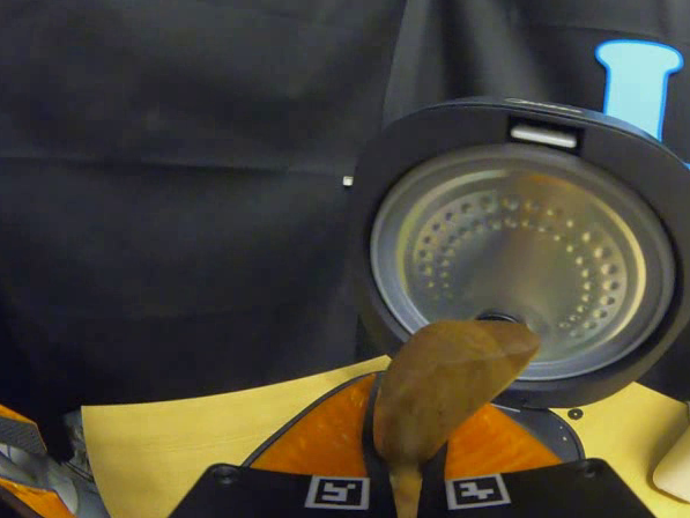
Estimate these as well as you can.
dist point <547, 132> to the spoon near <446, 383> (millimetres) = 145
